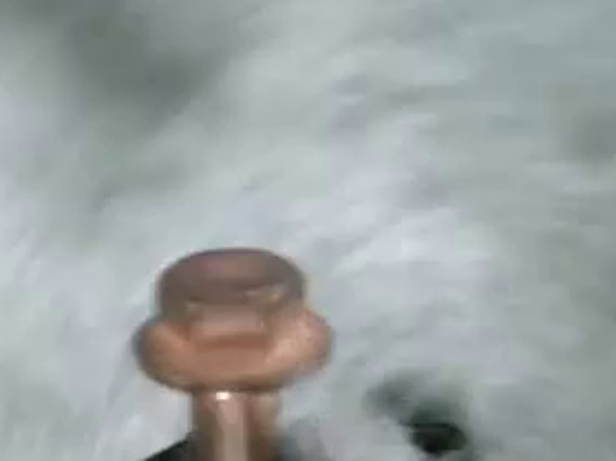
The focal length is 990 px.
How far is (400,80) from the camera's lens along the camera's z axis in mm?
187

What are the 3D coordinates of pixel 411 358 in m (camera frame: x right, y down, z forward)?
(0.021, 0.026, 0.198)

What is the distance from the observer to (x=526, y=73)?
0.190 m

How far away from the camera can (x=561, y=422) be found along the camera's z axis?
206mm

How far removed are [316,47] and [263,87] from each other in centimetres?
1.2

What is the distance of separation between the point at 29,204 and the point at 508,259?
0.092 m

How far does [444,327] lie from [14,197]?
86mm

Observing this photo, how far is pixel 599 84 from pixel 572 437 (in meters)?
0.071

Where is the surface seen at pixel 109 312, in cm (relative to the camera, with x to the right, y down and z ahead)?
(-3.8, 1.5, 18.8)

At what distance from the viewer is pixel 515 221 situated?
0.196 m

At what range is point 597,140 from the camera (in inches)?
7.66

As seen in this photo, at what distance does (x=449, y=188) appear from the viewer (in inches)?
7.57

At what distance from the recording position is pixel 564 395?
0.671ft

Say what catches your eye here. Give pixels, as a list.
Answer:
- bolt [232,347]

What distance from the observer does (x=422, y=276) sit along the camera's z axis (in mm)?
195
